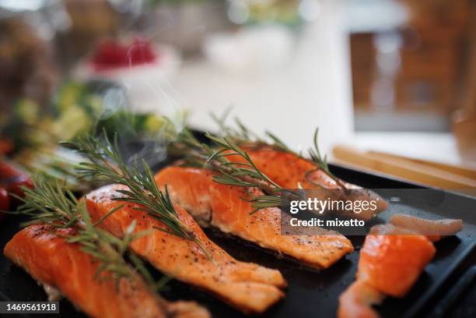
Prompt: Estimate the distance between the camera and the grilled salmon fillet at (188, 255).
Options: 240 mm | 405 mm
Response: 405 mm

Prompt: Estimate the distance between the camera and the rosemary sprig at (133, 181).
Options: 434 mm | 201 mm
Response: 434 mm

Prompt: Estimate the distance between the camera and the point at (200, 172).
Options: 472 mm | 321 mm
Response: 472 mm

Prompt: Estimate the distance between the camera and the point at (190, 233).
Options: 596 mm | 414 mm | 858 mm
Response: 414 mm

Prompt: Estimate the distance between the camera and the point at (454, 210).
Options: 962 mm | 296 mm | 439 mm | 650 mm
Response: 439 mm

